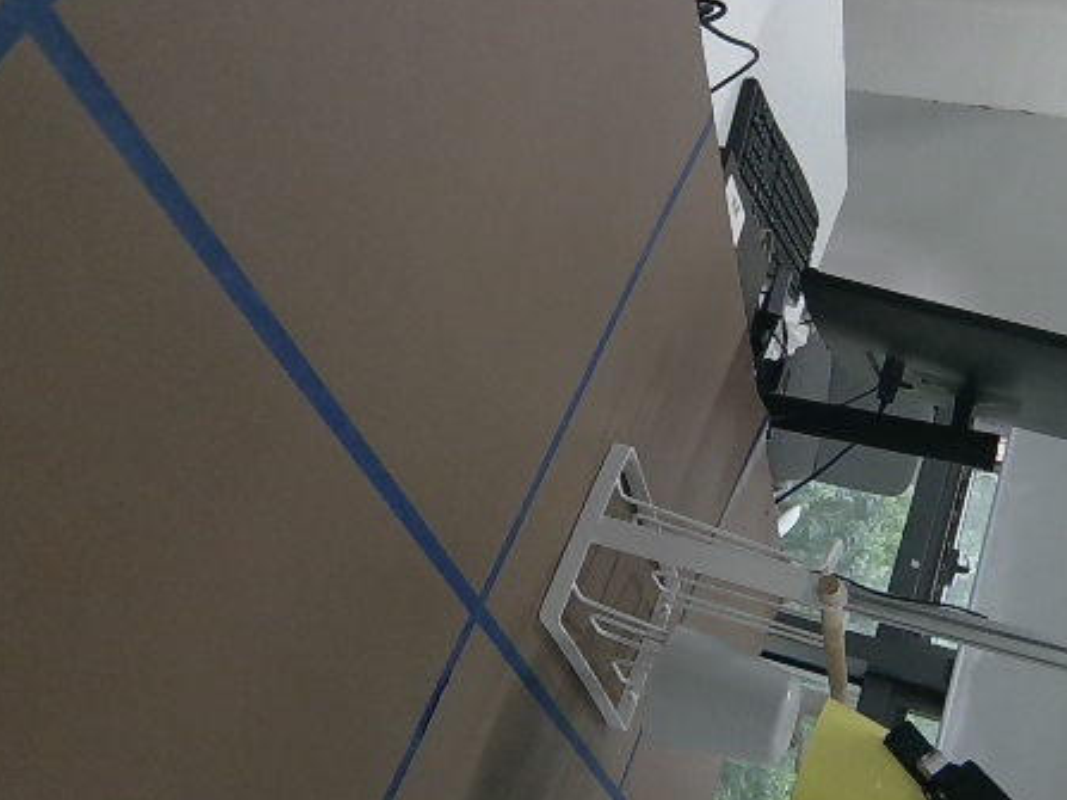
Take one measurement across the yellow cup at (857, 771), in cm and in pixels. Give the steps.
True size ≈ 7.6 cm
Edge pixels: (806, 754), (921, 793)
Size in the image = sqrt((921 - 806)^2 + (793 - 754)^2) = 121 px
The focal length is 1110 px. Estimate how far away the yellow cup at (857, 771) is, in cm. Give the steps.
Depth = focal length * true size / size in the image = 1110 * 7.6 / 121 = 69.7 cm
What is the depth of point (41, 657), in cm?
32.9
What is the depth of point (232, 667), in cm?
41.5
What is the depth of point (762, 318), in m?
1.271
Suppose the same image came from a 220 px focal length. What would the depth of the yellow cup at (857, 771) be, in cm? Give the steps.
Depth = focal length * true size / size in the image = 220 * 7.6 / 121 = 13.8 cm
